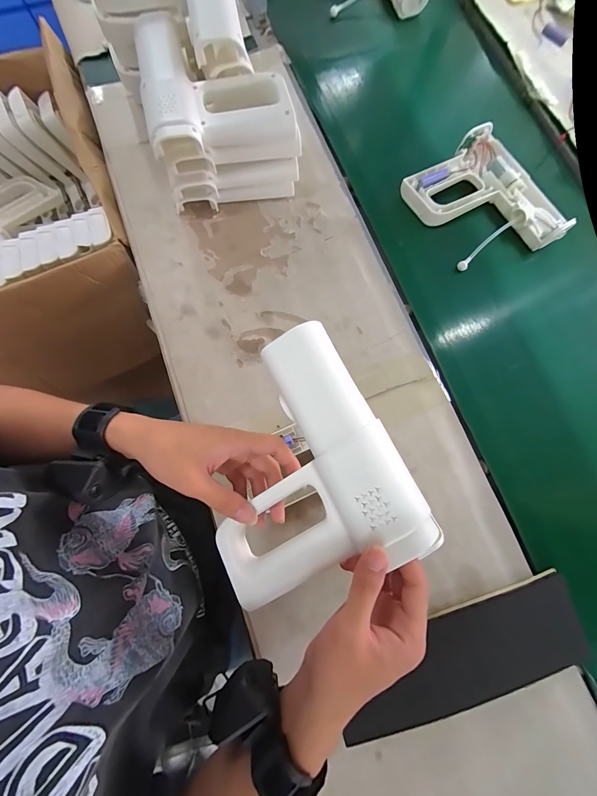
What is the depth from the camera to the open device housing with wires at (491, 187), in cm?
49.9
